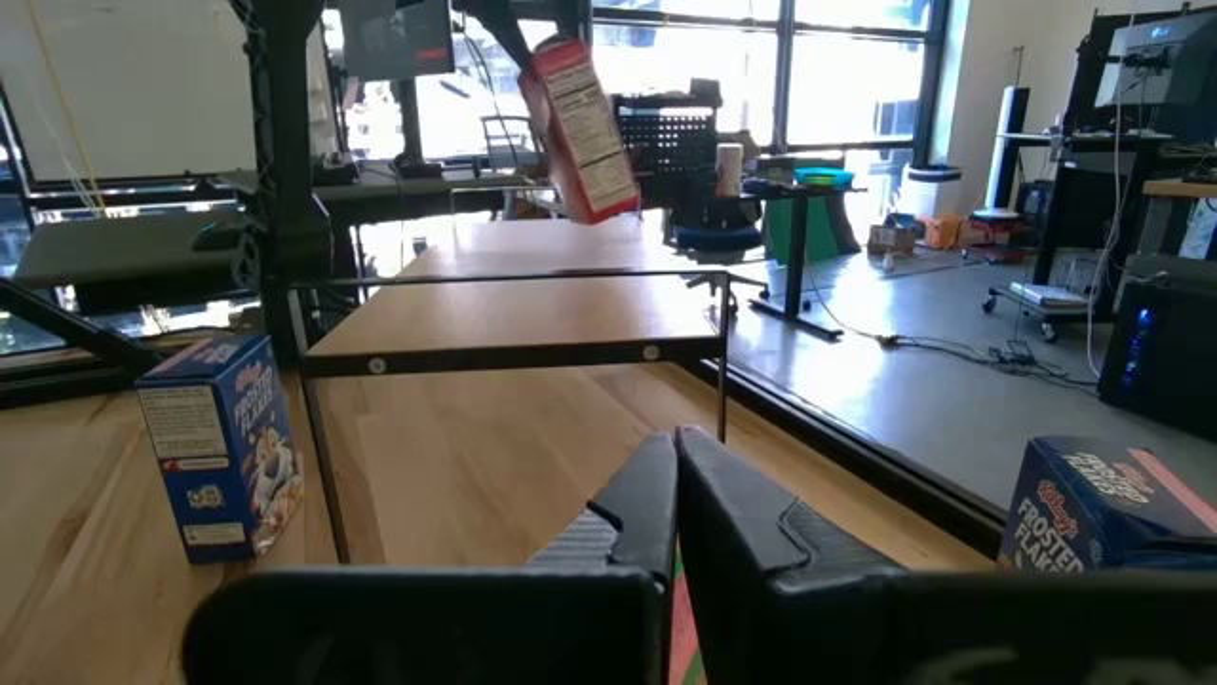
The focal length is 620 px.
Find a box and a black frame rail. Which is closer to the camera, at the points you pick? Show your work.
Box: pixel (213, 402), depth ≈ 33.3 cm
Black frame rail: pixel (649, 351), depth ≈ 29.2 cm
Comparison: 29.2 < 33.3
Closer: black frame rail
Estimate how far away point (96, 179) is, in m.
2.839
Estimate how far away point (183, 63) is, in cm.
279.2
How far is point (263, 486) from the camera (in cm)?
37.3
